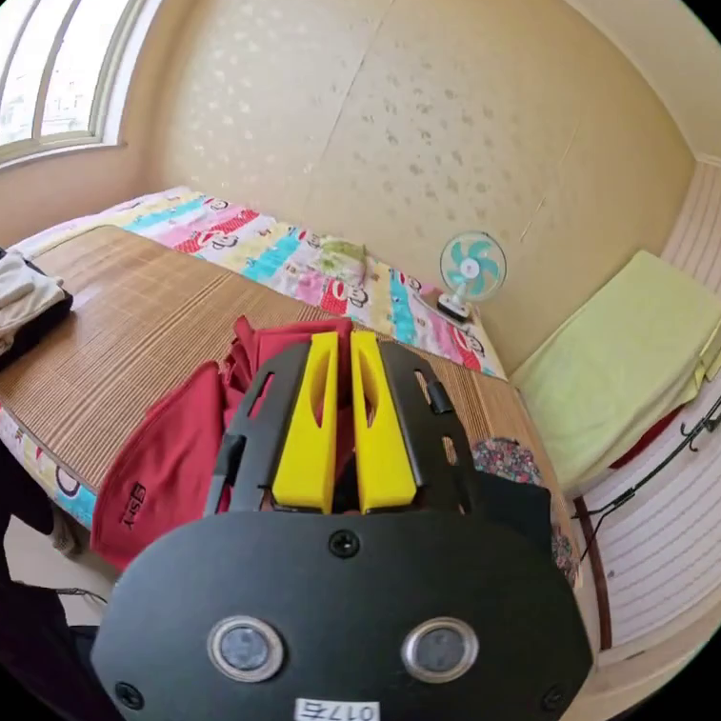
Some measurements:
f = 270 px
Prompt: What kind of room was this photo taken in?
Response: It was taken in what looks like a bedroom.

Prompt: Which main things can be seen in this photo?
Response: A bed, woven mat, patterned sheet, clothes, fan, window and gripper

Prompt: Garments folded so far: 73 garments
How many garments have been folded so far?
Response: So far, 73 garments have been folded.

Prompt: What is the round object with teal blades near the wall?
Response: It is a small electric fan.

Prompt: I want to know how far the black garment located at 515,508 is from the camera. Reply in plain English.
Response: It's 456 millimeters away.

